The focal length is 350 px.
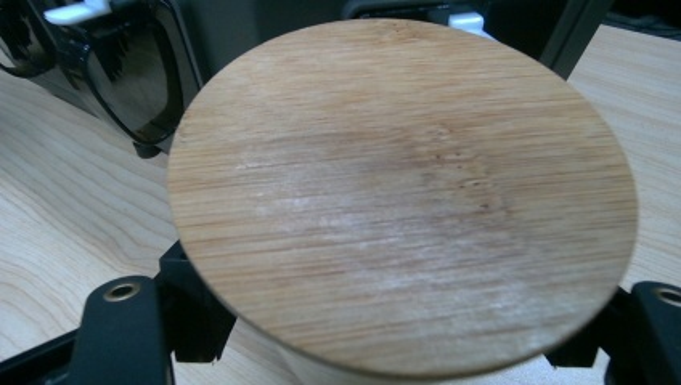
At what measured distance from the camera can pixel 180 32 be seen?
12.2 centimetres

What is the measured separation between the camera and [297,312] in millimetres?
53

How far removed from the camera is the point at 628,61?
30.9cm

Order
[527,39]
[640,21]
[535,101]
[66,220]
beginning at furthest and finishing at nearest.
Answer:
[640,21], [66,220], [527,39], [535,101]

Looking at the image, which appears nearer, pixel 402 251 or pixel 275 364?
pixel 402 251

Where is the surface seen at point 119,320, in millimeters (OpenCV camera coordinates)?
(-40, 23, 63)

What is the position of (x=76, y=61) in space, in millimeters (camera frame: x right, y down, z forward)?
(-97, -48, 127)

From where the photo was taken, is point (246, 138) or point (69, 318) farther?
point (69, 318)

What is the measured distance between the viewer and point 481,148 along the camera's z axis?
7.2 centimetres

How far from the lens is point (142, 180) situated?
8.98 inches

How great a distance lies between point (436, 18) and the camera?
0.11m

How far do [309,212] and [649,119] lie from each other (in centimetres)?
32.0

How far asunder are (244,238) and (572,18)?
0.495 ft

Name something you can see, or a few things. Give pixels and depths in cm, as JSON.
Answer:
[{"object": "round wooden lid", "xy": [402, 193], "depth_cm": 6.5}]

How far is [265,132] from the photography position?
7.3 centimetres

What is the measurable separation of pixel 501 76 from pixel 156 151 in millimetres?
227

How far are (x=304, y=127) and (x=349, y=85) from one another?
0.02 metres

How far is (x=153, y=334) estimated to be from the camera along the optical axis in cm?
6.0
